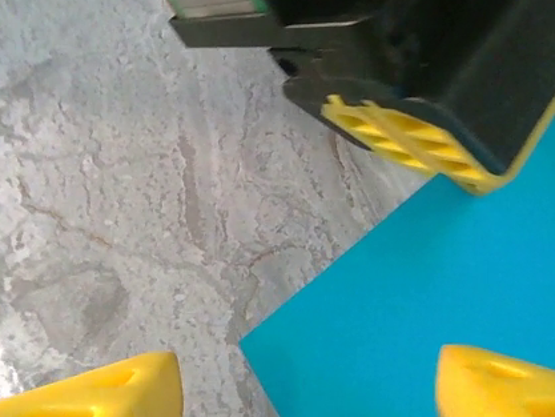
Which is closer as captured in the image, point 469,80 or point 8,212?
point 469,80

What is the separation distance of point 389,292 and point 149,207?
95 millimetres

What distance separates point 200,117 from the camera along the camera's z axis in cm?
20.6

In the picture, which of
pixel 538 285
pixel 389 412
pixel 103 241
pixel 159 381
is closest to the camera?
pixel 159 381

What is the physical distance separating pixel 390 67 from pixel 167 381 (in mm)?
68

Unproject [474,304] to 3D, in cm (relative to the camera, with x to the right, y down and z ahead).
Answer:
(5.7, 2.8, 14.9)

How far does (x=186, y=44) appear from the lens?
0.14 meters

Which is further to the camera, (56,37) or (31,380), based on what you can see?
(56,37)

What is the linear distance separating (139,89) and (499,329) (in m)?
0.16

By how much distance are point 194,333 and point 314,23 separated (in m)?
0.11

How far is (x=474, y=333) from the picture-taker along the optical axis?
147 millimetres

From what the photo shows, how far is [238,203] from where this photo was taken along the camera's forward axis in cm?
19.1

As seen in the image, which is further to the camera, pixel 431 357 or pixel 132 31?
pixel 132 31

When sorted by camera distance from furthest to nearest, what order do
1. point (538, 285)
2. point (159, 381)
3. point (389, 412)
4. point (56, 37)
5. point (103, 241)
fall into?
point (56, 37) > point (103, 241) > point (538, 285) > point (389, 412) > point (159, 381)

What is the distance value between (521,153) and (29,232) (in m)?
0.16

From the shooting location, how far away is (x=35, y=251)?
18.6 centimetres

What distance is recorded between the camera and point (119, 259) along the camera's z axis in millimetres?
184

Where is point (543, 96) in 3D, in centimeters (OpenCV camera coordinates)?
(6.5, -2.7, 12.2)

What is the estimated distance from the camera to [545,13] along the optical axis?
4.45 inches

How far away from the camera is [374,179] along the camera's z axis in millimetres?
193

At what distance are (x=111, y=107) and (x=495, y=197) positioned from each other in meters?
0.15

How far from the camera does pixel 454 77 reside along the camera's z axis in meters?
0.10

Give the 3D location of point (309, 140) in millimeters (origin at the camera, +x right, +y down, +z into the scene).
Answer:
(13, -26, 201)
